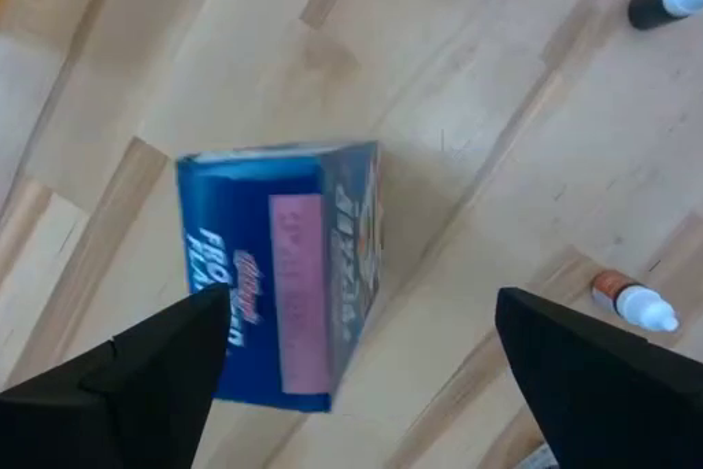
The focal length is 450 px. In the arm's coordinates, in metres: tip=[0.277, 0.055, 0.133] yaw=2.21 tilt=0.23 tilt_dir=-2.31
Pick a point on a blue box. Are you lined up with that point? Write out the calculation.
Blue box: at (281, 273)
Spot straight below the gripper: (355, 232)
Error right in the image ≈ -0.022 m
Error up in the image ≈ 0.006 m, after correcting for the viewing angle (in raw pixels, the point is below the landing spot)
Image right, in the arm's axes = (cos(yaw), sin(yaw)) = (cos(2.21), sin(2.21)) = (-0.597, 0.803)
Image up, in the arm's axes = (-sin(yaw), cos(yaw)) = (-0.803, -0.597)
Move = error right · image right + error up · image up = -0.022 · (-0.597, 0.803) + 0.006 · (-0.803, -0.597) = (0.008, -0.021) m
New position = tip + move = (0.277, 0.055) + (0.008, -0.021) = (0.285, 0.034) m
Length of the move = √(0.008² + (-0.021)²) = 0.022 m
Lined up (within 0.02 m)? 0.022 ≥ 0.02, so no
